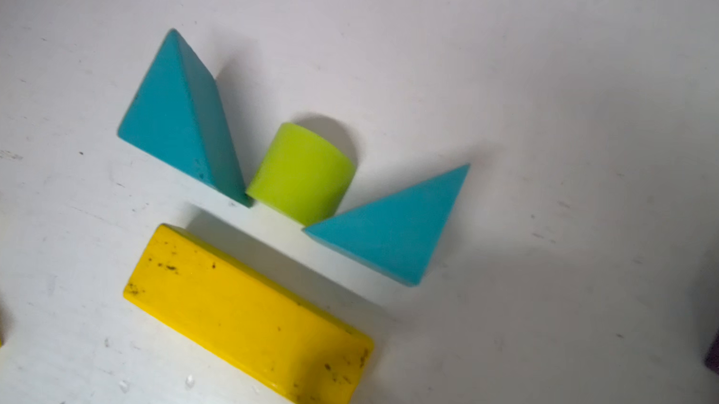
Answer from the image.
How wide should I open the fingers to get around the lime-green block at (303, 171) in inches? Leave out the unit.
1.3

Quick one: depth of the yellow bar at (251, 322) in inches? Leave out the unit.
4.5

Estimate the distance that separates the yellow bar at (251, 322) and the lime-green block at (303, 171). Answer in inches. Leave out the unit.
2.1

